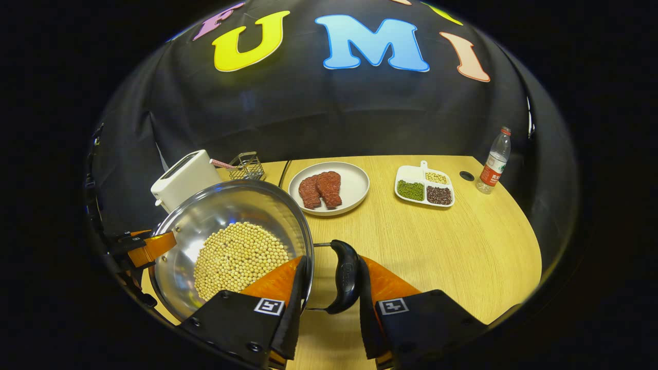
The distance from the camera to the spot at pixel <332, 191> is 41 cm.
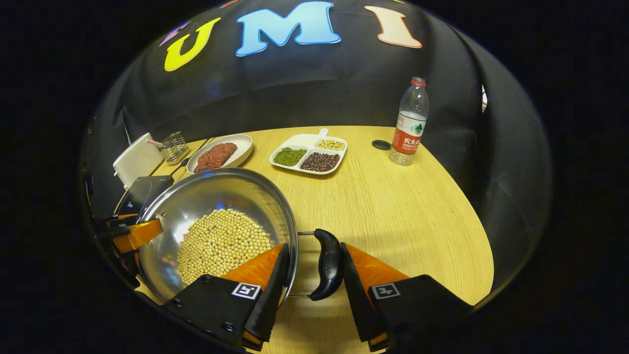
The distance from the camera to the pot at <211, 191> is 22 cm.
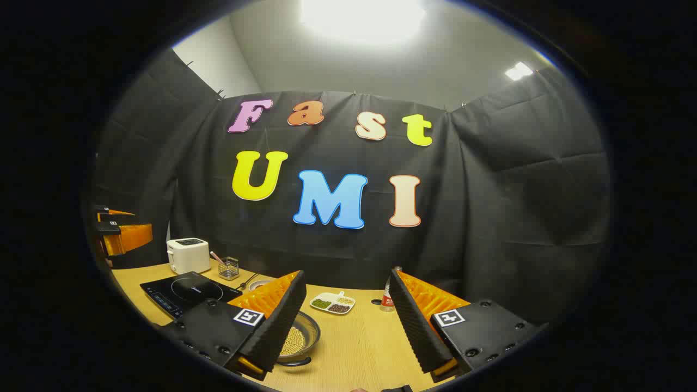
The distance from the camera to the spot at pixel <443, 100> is 169 cm.
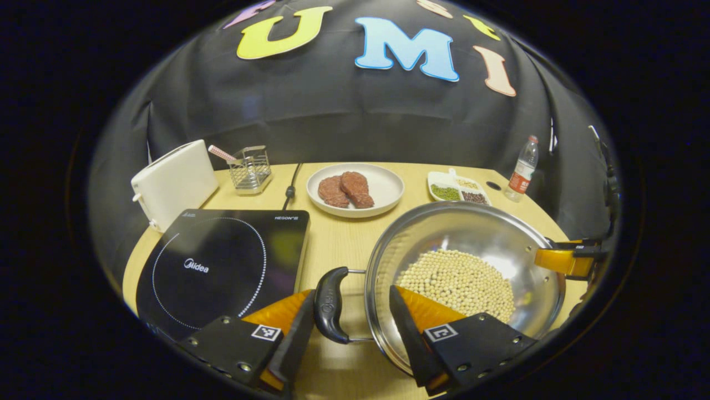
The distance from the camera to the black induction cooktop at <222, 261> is 17 cm.
